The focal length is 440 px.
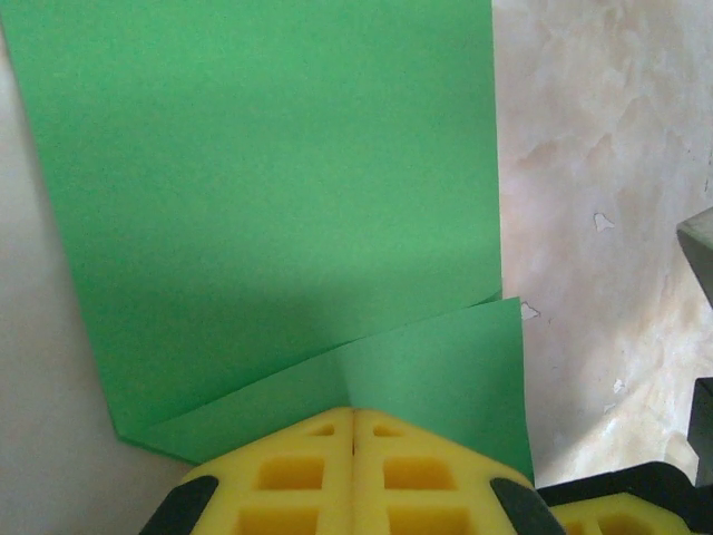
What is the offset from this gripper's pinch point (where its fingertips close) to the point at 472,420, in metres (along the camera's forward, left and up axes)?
(0.027, -0.033, -0.007)

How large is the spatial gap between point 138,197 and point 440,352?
0.077 meters

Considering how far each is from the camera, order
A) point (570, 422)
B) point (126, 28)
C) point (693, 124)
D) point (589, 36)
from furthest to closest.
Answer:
point (693, 124) → point (570, 422) → point (589, 36) → point (126, 28)

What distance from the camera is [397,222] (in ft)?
0.320

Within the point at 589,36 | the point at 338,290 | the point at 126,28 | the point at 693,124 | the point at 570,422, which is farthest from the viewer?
the point at 693,124

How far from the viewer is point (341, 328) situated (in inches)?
3.62

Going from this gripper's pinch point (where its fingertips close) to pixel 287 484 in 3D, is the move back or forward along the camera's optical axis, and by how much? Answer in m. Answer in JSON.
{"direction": "back", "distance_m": 0.021}

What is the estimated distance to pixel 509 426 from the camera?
0.132m

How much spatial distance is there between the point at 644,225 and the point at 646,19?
7.8 centimetres

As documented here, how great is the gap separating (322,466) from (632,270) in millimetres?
164

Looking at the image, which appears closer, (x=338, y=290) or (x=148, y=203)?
(x=148, y=203)

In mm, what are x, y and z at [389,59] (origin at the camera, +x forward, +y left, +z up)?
(91, -8, 44)

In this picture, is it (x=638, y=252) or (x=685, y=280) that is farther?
(x=685, y=280)

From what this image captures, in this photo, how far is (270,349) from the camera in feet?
0.270

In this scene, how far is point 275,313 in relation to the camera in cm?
8.2

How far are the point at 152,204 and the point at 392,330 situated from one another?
0.057 metres

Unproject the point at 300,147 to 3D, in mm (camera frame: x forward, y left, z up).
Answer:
(81, 9, 23)

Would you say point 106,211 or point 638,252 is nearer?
point 106,211

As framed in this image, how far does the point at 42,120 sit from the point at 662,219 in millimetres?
223

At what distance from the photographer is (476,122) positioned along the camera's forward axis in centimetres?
11.0

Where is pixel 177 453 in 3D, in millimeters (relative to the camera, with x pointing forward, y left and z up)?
(73, 29, -31)

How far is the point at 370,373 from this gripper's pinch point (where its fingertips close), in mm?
13

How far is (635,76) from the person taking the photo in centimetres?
16.0

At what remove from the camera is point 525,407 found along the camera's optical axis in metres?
0.136

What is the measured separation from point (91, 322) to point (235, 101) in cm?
4.2

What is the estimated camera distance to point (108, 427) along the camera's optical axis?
0.220 ft

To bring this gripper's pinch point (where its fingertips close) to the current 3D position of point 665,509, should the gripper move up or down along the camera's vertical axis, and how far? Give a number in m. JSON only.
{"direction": "down", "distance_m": 0.019}
